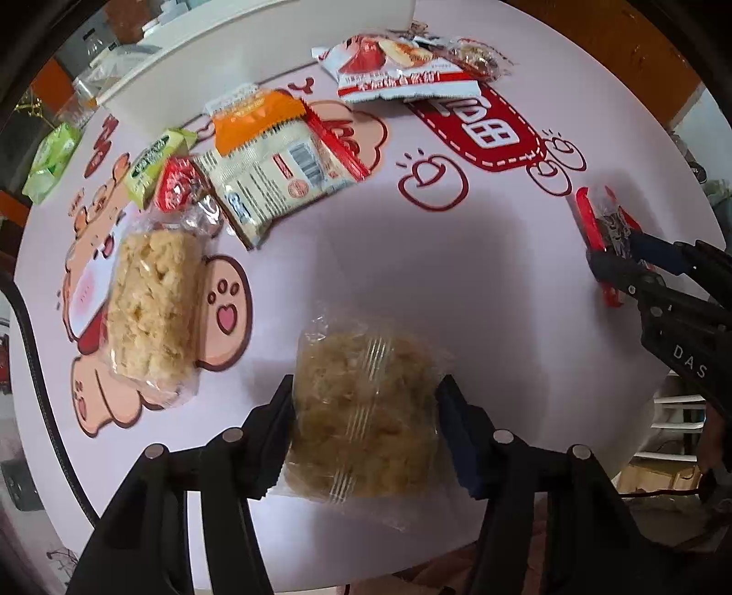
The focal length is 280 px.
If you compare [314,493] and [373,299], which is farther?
[373,299]

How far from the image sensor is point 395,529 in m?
0.111

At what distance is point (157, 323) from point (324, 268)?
9.2cm

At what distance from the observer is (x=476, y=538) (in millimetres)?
106

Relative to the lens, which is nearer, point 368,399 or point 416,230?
point 368,399

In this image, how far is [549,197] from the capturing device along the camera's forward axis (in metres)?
0.146

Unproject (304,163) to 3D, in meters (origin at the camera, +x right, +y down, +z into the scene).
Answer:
(-0.032, -0.080, 0.136)

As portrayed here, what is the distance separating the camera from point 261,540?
11.2cm

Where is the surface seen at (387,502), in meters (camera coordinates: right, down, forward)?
(0.012, 0.094, 0.115)

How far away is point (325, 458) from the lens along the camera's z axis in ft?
0.308

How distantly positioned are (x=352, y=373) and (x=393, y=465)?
3.9 cm

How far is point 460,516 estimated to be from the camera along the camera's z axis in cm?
11.1

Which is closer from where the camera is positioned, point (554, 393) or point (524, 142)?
point (554, 393)

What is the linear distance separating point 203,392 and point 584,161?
0.318 meters

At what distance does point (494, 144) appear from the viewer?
0.157 metres

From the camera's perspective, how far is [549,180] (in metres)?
0.149

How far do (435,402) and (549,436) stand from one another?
80 mm

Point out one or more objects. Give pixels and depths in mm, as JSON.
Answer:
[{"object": "orange-white packet", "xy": [256, 120], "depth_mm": 120}, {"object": "pink round table", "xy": [457, 284], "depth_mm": 137}, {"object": "red-white packet", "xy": [393, 68], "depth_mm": 128}]
